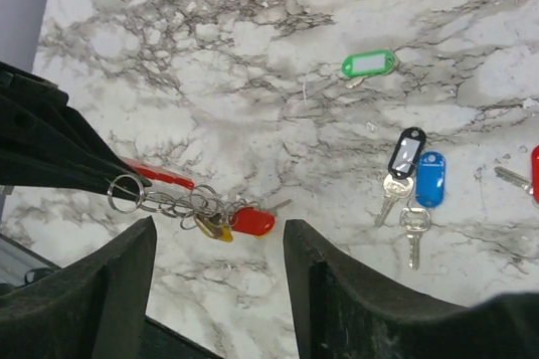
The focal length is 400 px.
Should I tell a person facing the camera to turn to their right from the red tag seen at x=156, y=170 to find the blue key seen at x=430, y=172?
[a] no
[b] yes
=> [a]
Would the right arm have the shorter reach to the silver key seen at x=414, y=219, if arms stood at the photo's left and right edges?
[a] yes
[b] no
=> [a]
In a 1x2 grid whose cells are indexed by decreasing x, which cell contains the blue key seen at x=430, y=172, column 0 or column 1?
[a] column 1
[b] column 0
=> [b]
If the camera were centred on the red tag seen at x=156, y=170 and should pan to centre the silver key seen at x=414, y=219, which pan direction would be an error, right or left?
[a] left
[b] right
=> [a]
